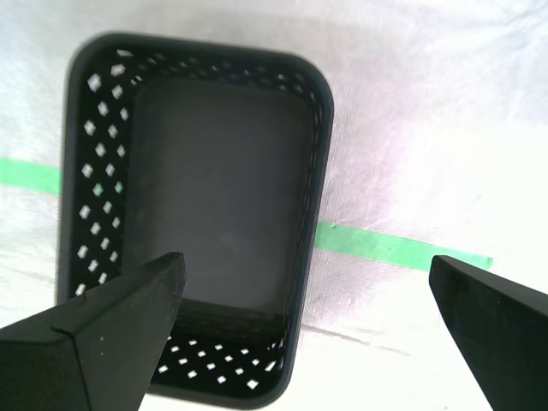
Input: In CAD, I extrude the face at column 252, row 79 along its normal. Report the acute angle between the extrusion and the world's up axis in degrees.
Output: 84 deg
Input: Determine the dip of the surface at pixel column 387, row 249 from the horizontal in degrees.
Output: 0 deg
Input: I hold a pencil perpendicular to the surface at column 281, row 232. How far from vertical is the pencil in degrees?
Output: 1 deg
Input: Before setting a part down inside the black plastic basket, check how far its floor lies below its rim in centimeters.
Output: 5.4 cm
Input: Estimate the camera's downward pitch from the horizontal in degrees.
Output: 81 deg
